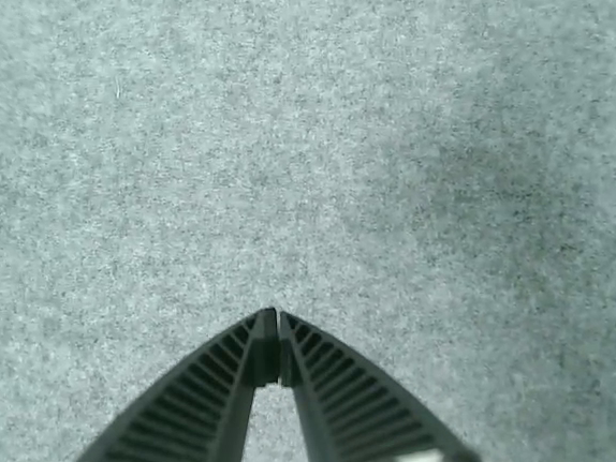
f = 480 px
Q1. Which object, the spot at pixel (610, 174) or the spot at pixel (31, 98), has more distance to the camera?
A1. spot at pixel (31, 98)

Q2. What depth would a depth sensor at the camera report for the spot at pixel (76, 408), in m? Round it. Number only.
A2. 0.29

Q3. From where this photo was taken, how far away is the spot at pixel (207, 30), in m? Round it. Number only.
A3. 0.32

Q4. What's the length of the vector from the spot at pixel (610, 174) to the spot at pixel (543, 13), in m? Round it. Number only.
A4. 0.10

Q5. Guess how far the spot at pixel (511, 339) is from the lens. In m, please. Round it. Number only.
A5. 0.26

